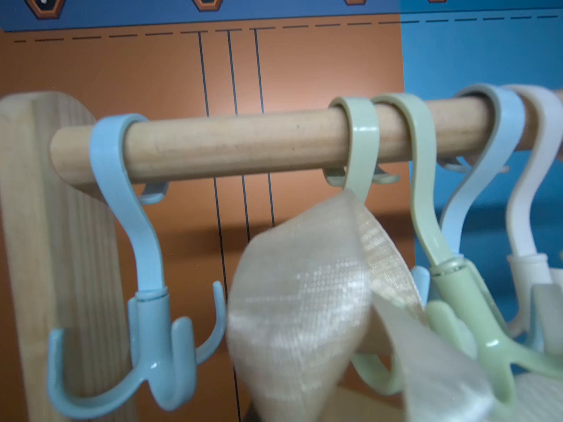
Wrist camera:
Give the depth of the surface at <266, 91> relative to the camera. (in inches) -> Estimated at 12.4 inches.
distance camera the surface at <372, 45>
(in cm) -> 32.1 centimeters or so.
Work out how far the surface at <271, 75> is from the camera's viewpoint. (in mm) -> About 315 millimeters from the camera.
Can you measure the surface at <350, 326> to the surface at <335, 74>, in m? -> 0.327 meters or so.
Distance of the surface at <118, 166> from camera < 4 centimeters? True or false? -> False
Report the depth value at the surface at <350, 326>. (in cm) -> The depth is 7.6 centimeters.
